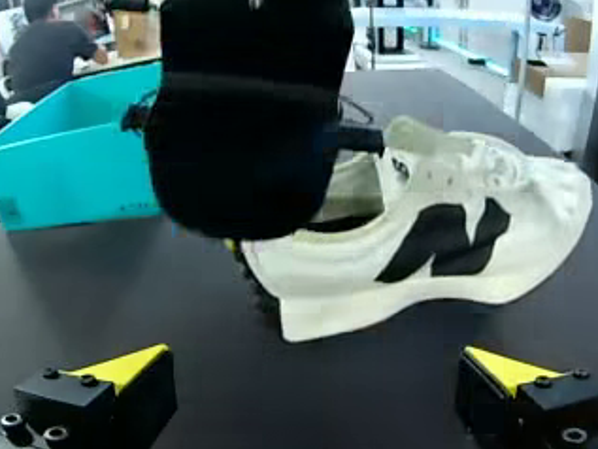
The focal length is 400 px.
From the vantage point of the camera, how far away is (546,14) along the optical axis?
2.586 metres

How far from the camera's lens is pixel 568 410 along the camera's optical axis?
0.200 ft

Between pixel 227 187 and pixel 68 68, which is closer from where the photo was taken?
pixel 227 187

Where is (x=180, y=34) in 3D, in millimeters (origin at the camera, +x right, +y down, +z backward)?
(-42, -65, -123)

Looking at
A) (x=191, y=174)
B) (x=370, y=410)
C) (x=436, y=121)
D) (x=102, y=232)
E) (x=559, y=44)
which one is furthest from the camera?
(x=559, y=44)

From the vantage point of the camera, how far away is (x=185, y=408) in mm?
289

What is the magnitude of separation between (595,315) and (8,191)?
75.6 cm

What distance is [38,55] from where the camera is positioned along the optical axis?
1483 millimetres

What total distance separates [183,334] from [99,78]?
2.126 ft

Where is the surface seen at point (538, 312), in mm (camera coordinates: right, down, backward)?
(230, 88, -331)

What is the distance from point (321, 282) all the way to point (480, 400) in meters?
0.162

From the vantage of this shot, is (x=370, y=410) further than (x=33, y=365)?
No

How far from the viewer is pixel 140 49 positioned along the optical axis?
6.221 feet

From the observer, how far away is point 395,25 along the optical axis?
219.5cm

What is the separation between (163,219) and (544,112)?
80.06 inches

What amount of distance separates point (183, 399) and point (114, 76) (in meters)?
0.700

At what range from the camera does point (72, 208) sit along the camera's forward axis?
0.505m

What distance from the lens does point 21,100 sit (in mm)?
1320

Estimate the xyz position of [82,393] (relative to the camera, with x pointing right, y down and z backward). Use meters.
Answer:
(-0.045, 0.035, -0.069)

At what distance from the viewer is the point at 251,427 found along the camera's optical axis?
27.4 centimetres

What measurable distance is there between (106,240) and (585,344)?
560 millimetres

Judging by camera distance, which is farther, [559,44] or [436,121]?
[559,44]

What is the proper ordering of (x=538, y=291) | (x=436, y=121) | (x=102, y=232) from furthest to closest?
1. (x=436, y=121)
2. (x=102, y=232)
3. (x=538, y=291)
